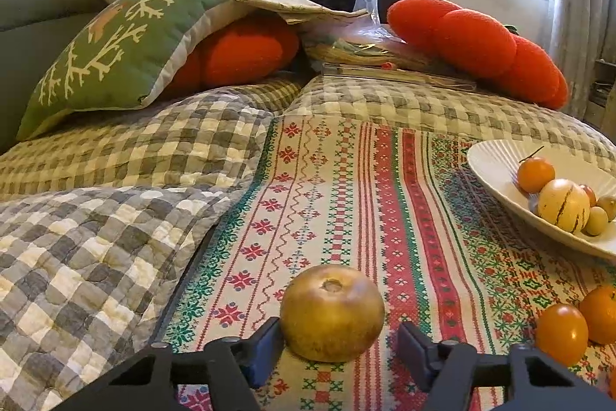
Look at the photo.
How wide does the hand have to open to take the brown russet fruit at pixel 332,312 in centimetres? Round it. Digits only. 5
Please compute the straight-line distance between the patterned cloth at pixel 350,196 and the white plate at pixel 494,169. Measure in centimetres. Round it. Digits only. 14
